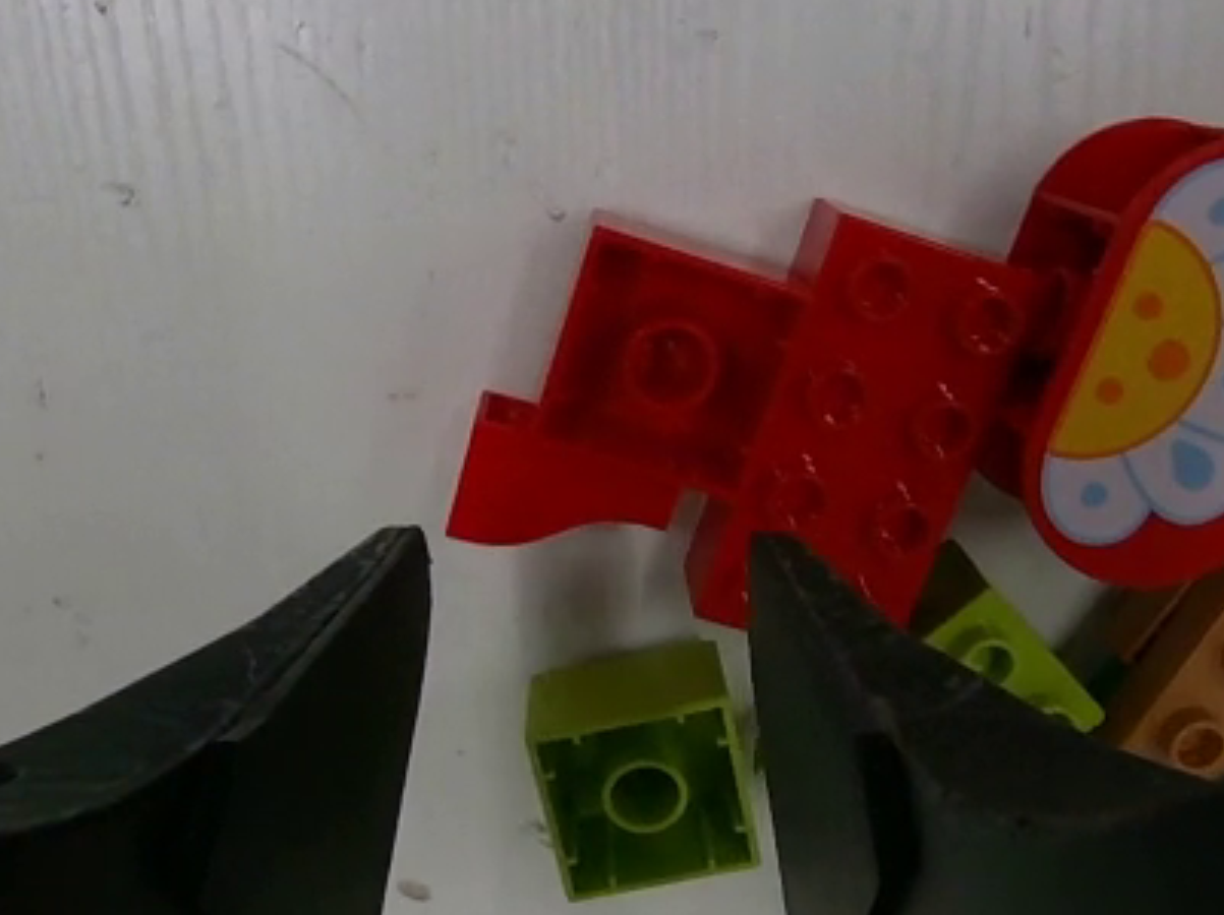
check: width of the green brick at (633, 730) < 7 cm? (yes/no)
yes
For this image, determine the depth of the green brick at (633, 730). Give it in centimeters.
18.7
